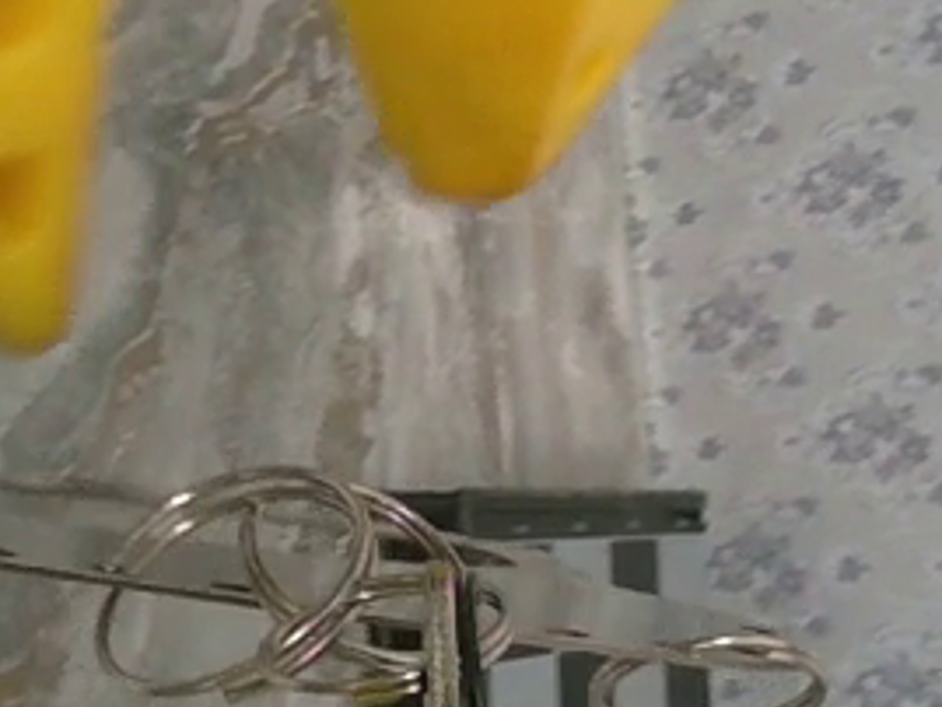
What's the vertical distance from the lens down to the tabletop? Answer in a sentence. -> The camera is 12.8 in above the tabletop.
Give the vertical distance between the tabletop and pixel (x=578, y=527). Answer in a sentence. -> Pixel (x=578, y=527) is 1.6 in above the tabletop.
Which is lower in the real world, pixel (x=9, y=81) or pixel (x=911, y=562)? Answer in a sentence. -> The one that's lower is pixel (x=911, y=562).
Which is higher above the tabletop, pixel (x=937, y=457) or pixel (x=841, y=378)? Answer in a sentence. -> Of pixel (x=937, y=457) and pixel (x=841, y=378), pixel (x=937, y=457) is higher.
